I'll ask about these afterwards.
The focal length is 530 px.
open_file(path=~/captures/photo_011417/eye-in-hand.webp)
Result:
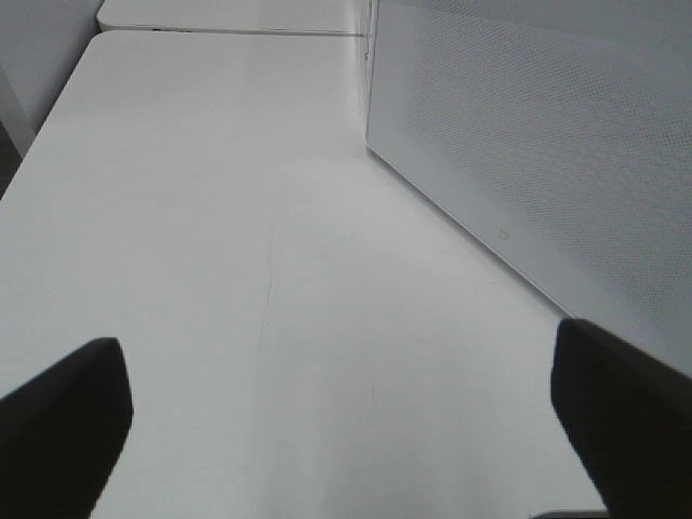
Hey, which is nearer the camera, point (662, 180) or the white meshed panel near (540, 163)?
point (662, 180)
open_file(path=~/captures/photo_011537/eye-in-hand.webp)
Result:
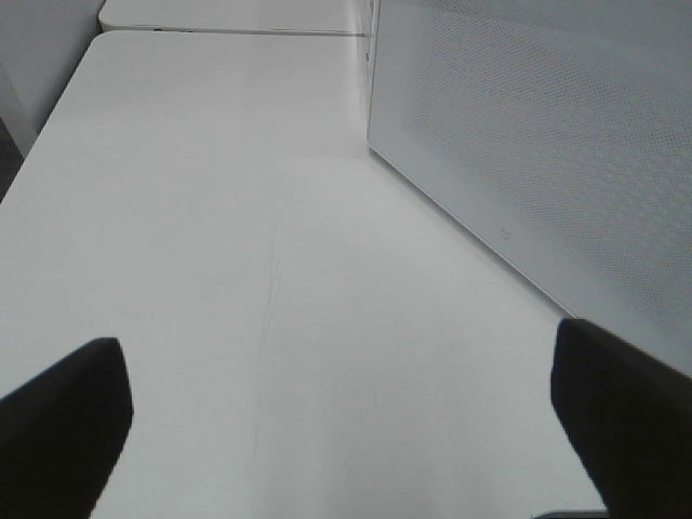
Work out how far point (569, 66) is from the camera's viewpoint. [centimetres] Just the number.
31.9
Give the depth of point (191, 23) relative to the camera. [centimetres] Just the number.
71.7
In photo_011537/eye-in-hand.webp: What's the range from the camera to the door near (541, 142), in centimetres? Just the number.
36.1
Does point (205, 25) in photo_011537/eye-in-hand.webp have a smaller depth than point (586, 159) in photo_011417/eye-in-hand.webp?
No
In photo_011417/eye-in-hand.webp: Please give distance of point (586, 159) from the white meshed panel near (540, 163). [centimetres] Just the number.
3.7
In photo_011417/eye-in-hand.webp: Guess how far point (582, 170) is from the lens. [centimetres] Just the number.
34.2
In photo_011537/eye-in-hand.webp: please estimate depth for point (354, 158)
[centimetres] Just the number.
55.0
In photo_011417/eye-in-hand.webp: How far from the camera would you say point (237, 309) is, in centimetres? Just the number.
42.8
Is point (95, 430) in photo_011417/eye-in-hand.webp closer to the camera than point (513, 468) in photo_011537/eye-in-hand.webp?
Yes
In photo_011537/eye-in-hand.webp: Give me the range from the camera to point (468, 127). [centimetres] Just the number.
41.2
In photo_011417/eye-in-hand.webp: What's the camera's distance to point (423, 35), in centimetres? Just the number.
40.8
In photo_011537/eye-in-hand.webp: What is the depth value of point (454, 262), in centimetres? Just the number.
46.4
